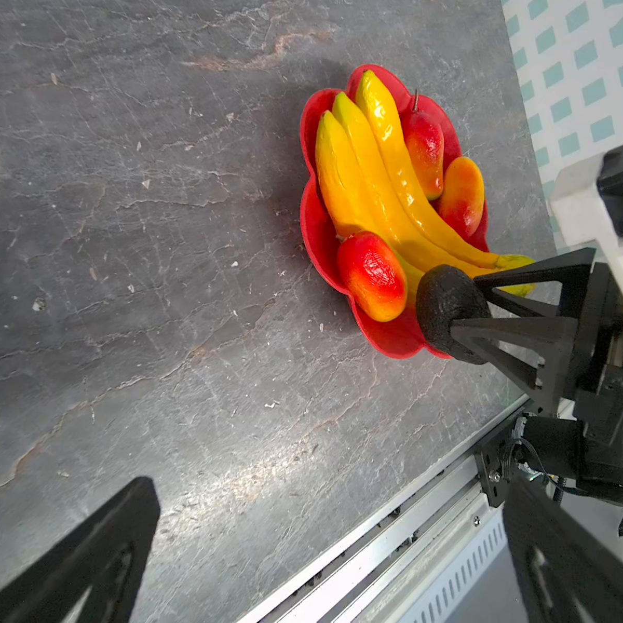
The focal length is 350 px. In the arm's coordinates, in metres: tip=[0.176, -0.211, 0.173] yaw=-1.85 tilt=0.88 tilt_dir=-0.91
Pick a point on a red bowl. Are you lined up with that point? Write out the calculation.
Red bowl: at (396, 338)
Where the gripper would land if lowered vertically: (173, 432)
Error right in the picture: about 0.164 m
Error up in the picture: about 0.063 m
Picture right, in the arm's axes = (cos(yaw), sin(yaw)) = (cos(-1.85), sin(-1.85)) = (-0.276, -0.961)
Picture up, in the arm's axes = (-sin(yaw), cos(yaw)) = (0.961, -0.276)
Move = error right * picture right + error up * picture up = 0.164 * (-0.276, -0.961) + 0.063 * (0.961, -0.276) = (0.015, -0.175) m
Goal = tip + move = (0.176, -0.211) + (0.015, -0.175) = (0.191, -0.386) m
Length of the move = sqrt(0.015^2 + (-0.175)^2) = 0.176 m
Lined up (within 0.02 m)? 0.176 >= 0.02, so no
